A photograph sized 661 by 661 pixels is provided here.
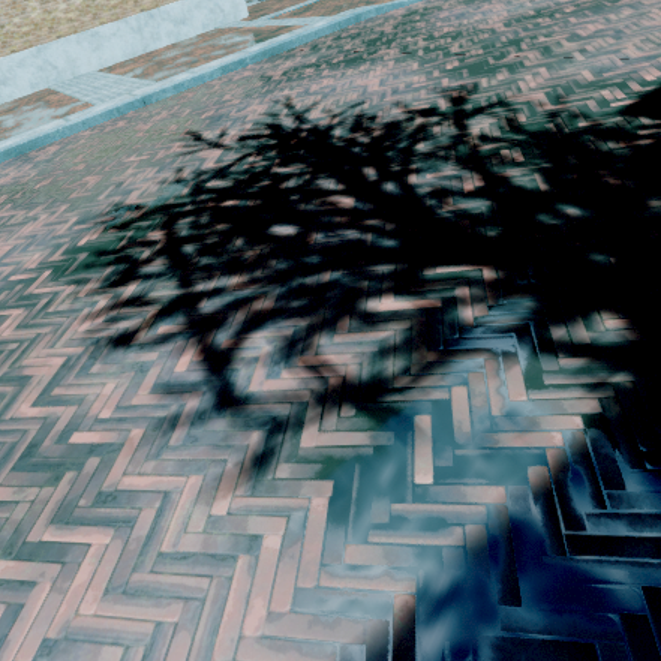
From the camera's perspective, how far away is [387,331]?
2.66 metres

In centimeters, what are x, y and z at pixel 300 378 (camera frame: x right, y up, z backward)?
(-16, -25, -253)

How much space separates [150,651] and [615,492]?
1.75m

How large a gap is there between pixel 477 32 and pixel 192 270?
6.49 m

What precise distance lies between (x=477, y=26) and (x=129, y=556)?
8795 millimetres

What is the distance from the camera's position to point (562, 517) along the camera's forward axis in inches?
66.9

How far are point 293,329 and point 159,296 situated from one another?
1.22 m

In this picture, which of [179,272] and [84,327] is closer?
[84,327]

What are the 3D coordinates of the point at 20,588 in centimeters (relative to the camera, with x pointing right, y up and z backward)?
(-128, -106, -195)

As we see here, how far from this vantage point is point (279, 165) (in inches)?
196

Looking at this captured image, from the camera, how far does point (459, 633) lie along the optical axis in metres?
1.50

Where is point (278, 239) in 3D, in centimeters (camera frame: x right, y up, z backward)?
(-41, 71, -376)

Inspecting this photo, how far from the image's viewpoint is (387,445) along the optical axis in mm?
2092

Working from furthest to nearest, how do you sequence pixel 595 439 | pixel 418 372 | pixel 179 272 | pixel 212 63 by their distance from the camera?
pixel 212 63 > pixel 179 272 > pixel 418 372 > pixel 595 439

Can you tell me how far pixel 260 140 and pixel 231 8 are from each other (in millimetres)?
11369

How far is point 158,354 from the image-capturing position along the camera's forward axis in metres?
2.96

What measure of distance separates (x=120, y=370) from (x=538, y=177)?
323 centimetres

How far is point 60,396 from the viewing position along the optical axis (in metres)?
2.85

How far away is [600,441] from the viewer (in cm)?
189

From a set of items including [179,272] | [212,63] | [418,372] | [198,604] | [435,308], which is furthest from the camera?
[212,63]

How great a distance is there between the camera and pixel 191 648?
64.4 inches

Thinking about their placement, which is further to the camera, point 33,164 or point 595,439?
point 33,164

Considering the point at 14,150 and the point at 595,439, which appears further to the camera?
the point at 14,150
